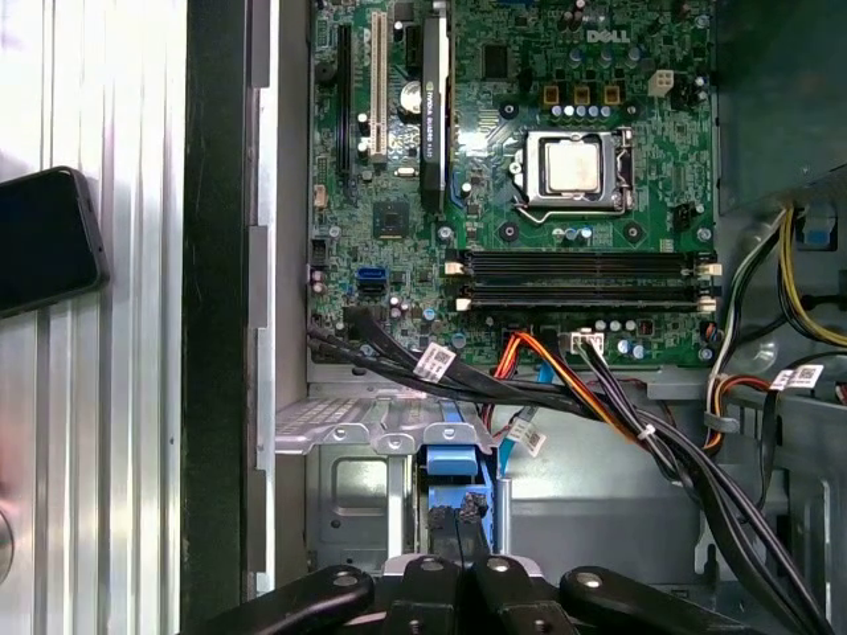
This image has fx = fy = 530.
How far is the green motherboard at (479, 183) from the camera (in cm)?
32.2
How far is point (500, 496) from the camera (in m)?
0.180
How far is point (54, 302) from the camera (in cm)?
32.3
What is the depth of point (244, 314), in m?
0.159
